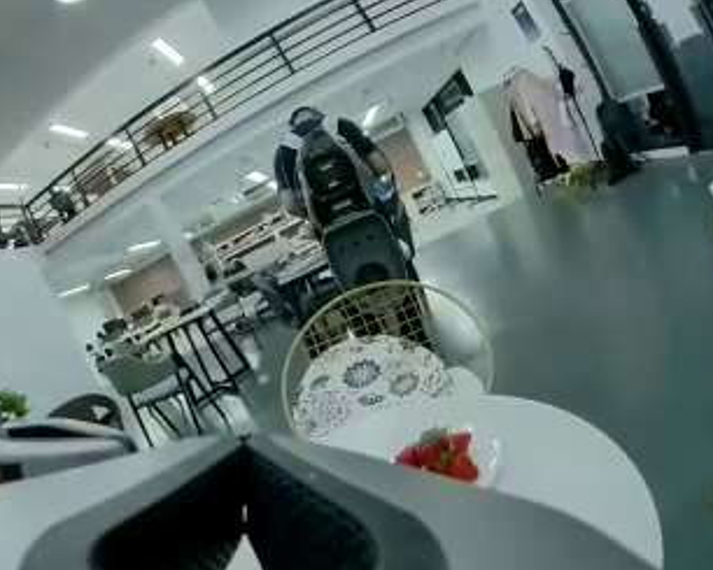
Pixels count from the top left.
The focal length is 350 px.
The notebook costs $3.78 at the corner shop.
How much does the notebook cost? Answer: The notebook costs $3.78.
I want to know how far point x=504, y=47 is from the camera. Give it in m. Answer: 4.0
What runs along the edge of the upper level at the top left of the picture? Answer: A dark metal railing
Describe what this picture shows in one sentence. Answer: A tilted, wide-angle view from behind a gripper shows red fruit on a white plate on a round white table, with a wire-backed chair, a person wearing a backpack and an open office space beyond.
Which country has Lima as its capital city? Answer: Peru
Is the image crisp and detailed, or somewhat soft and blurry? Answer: Somewhat soft and blurry
